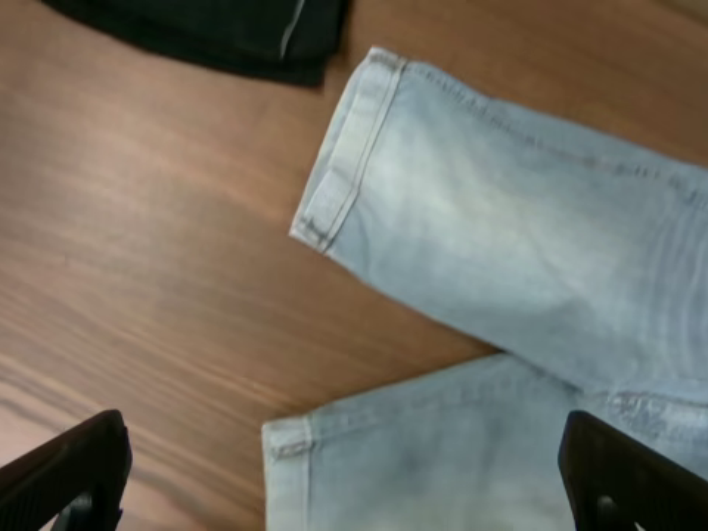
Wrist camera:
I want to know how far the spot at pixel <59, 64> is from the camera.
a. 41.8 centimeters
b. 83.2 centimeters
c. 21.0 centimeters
a
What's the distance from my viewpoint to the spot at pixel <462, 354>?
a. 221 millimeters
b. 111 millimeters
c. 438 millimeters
c
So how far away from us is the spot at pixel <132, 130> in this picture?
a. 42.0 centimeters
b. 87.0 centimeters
a
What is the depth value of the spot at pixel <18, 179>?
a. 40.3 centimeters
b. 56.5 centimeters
a
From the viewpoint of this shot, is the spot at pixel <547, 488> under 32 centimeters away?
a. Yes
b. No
b
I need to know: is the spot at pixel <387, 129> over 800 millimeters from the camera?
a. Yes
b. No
b
